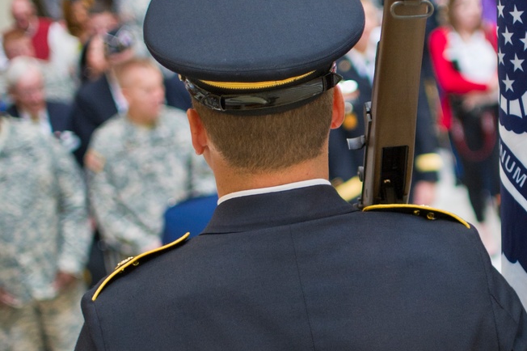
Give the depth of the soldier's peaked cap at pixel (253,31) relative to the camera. Approx. 1.98 m.
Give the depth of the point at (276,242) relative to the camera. Approx. 1.99 m.
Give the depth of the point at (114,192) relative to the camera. Approx. 4.68 m.
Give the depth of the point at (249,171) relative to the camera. Approx. 2.00 m.
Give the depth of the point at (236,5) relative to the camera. Approx. 2.01 m.
